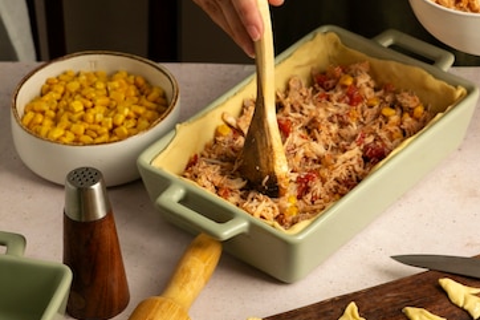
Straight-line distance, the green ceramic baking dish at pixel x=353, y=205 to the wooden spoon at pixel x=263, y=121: 0.1 metres.
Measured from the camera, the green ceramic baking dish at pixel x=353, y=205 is 1.3 metres away.
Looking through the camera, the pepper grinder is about 1.2 metres away.
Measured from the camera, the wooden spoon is 1.3 metres away.
